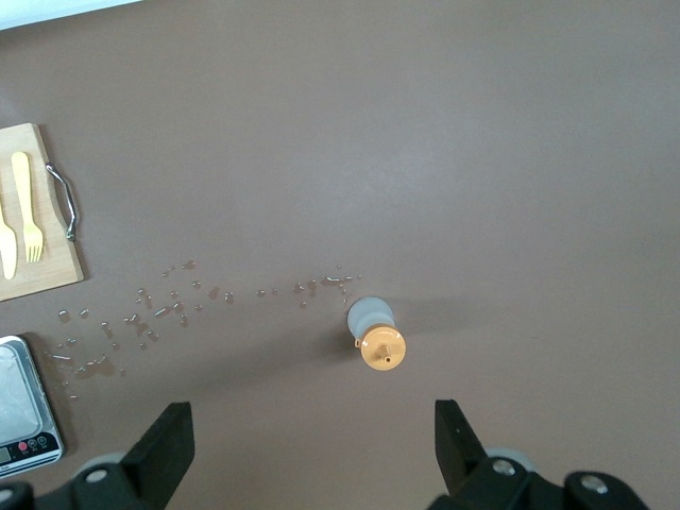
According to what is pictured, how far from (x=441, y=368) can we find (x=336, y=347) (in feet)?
0.56

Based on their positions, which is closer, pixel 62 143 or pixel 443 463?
pixel 443 463

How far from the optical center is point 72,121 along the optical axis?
1.988 ft

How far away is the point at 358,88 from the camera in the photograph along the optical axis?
24.34 inches

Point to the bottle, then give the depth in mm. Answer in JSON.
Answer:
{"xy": [376, 339], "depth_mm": 484}

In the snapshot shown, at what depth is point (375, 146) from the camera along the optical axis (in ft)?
2.05

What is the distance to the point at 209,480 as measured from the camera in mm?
654

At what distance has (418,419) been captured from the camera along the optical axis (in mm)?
660

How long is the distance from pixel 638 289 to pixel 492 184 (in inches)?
11.64

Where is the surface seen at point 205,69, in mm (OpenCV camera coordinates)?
(-204, -279, 608)

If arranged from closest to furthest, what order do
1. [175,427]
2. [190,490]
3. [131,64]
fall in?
[175,427] → [131,64] → [190,490]

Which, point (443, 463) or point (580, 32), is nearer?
point (443, 463)

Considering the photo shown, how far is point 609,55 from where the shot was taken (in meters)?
0.63

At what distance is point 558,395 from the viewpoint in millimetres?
666

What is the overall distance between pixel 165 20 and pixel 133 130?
167 millimetres

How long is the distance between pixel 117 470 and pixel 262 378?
22.13 inches

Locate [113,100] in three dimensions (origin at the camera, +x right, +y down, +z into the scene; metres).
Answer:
(-0.341, -0.233, 0.606)

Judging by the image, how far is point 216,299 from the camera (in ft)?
2.08
